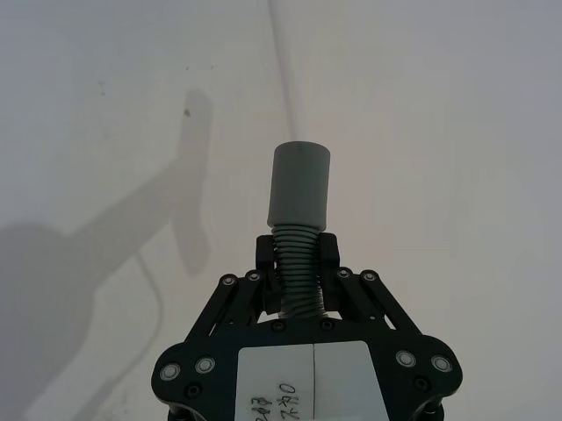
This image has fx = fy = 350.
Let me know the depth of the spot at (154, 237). 8.0 inches
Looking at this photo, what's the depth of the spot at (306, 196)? 7.0 inches
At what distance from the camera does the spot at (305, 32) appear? 12.1 inches
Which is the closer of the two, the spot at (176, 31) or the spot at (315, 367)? The spot at (315, 367)
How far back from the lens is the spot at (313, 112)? 12.6 inches
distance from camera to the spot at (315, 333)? 4.5 inches
